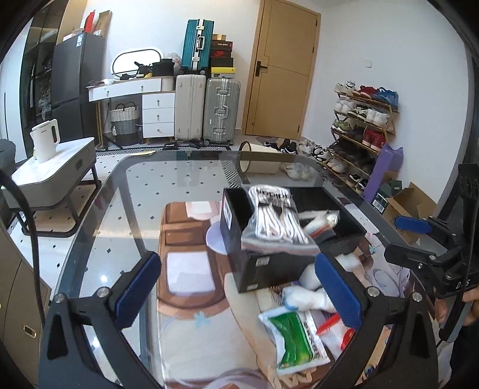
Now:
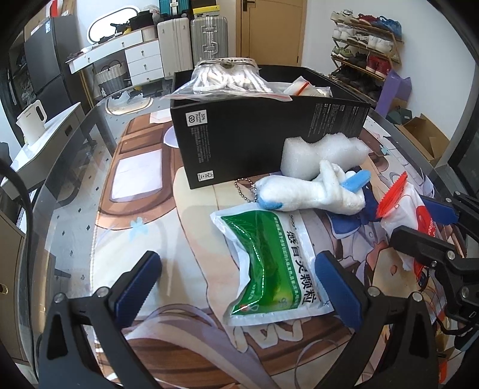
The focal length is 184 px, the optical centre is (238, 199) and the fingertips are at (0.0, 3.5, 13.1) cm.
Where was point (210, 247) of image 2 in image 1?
[257, 334]
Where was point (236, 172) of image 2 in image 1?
[270, 283]
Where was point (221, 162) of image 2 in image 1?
[265, 279]
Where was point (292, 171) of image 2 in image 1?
[307, 285]
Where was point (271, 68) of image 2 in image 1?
[297, 189]
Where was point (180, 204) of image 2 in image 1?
[232, 304]
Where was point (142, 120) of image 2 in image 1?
[179, 209]
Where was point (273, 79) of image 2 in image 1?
[300, 207]
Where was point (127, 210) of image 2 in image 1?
[189, 304]
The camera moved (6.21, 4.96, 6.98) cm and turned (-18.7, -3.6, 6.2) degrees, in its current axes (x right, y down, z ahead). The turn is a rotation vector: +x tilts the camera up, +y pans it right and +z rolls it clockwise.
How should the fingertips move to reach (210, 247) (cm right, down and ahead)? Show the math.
Same point in image 1: (257, 334)
Lens distortion: too large to triangulate
Estimated depth: about 12.2 cm
Right of the camera = (x - centre x) * depth / focal length = (210 - 238) * 12.2 / 184 = -1.9 cm
Down from the camera = (y - centre y) * depth / focal length = (247 - 199) * 12.2 / 184 = 3.2 cm
Offset = (right, down, depth) - fingertips = (-1.9, 3.2, 12.2) - (0.0, 3.5, 13.1) = (-1.9, -0.3, -0.9) cm
Is that point where the fingertips would close? yes
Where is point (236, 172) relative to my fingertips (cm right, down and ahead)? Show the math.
Same point in image 1: (270, 283)
Lens distortion: too large to triangulate
Estimated depth: about 15.2 cm
Right of the camera = (x - centre x) * depth / focal length = (236 - 238) * 15.2 / 184 = -0.2 cm
Down from the camera = (y - centre y) * depth / focal length = (172 - 199) * 15.2 / 184 = -2.2 cm
Offset = (right, down, depth) - fingertips = (-0.2, -2.2, 15.2) - (0.0, 3.5, 13.1) = (-0.2, -5.7, 2.1) cm
Is that point where the fingertips would close? no
